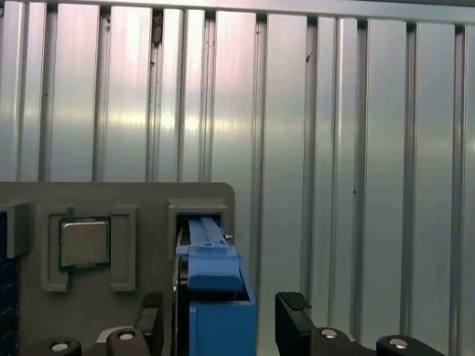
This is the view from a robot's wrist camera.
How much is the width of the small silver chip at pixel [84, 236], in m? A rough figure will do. 0.03 m.
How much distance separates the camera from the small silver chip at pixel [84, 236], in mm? 252 mm.
